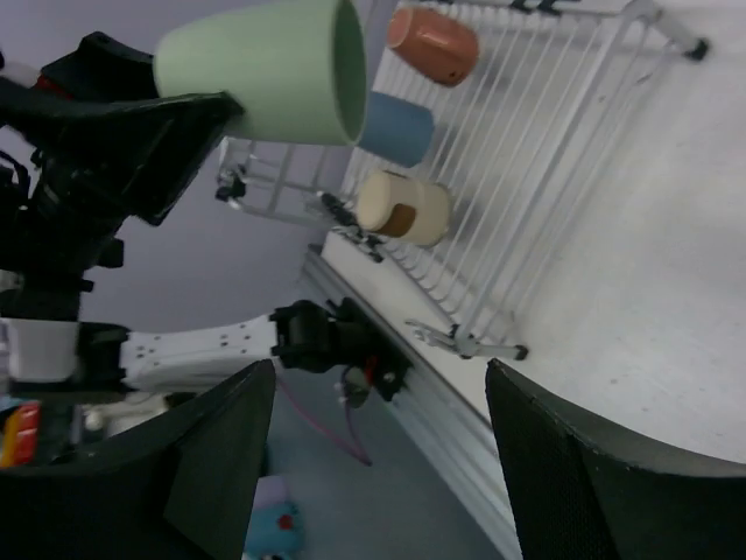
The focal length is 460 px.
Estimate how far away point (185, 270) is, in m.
0.814
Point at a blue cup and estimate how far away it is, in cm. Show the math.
Position in the image: (398, 133)
Edge pixels: (387, 160), (405, 100)
Span in the image = √((405 - 387)² + (160 - 100)²) = 63 px
Physical span ≈ 7.2 cm
Depth = focal length · physical span / span in the image = 460 · 7.2 / 63 = 52.6 cm
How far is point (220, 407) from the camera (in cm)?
9.8
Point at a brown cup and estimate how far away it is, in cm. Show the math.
Position in the image: (431, 41)
Edge pixels: (389, 23), (474, 65)
Span in the image = √((474 - 389)² + (65 - 23)²) = 95 px
Physical span ≈ 10.1 cm
Depth = focal length · physical span / span in the image = 460 · 10.1 / 95 = 48.9 cm
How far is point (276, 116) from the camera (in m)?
0.231
